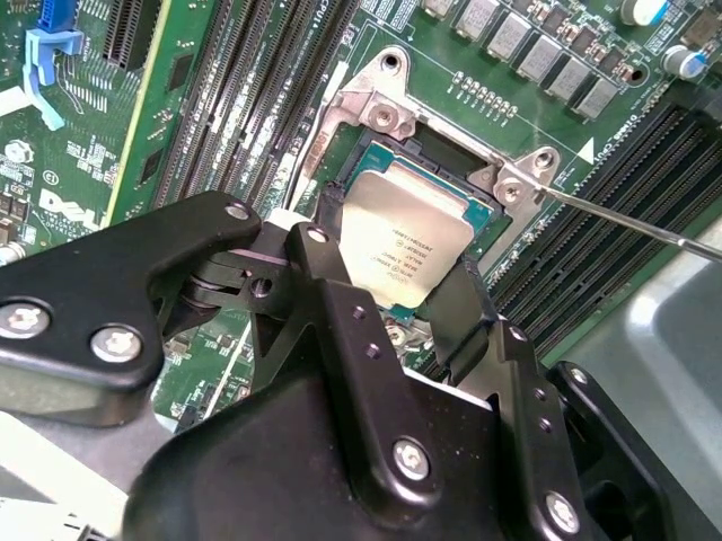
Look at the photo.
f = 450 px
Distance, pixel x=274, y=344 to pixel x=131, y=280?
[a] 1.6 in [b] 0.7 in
[a] 1.6 in
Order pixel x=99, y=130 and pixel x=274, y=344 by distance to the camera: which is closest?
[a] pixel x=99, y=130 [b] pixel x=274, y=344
[b] pixel x=274, y=344
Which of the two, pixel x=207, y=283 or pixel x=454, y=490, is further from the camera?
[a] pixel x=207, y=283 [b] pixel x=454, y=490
[a] pixel x=207, y=283
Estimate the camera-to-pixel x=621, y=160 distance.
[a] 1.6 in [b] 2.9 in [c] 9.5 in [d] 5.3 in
[d] 5.3 in
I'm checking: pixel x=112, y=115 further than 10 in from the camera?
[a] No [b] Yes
[a] No
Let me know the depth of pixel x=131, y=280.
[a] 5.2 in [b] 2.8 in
[b] 2.8 in
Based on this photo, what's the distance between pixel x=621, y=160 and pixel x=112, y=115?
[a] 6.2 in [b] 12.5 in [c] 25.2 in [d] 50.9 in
[a] 6.2 in
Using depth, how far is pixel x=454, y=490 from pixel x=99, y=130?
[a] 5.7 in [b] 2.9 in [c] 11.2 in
[a] 5.7 in
